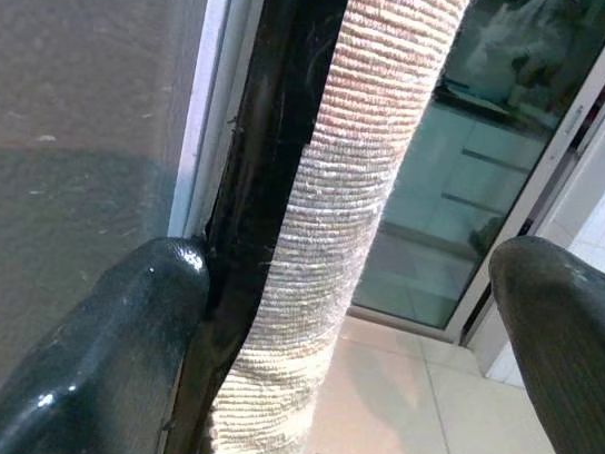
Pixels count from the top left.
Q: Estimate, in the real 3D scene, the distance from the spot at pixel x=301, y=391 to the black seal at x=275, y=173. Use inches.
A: approx. 2 inches
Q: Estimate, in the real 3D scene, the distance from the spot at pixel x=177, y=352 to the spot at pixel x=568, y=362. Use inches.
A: approx. 3 inches
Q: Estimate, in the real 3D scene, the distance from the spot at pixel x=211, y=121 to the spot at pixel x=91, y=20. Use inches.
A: approx. 1 inch
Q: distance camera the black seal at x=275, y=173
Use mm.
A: approx. 80 millimetres
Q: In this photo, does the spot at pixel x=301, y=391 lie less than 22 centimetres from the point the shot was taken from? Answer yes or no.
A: yes
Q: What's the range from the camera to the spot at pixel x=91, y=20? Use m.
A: approx. 0.08 metres
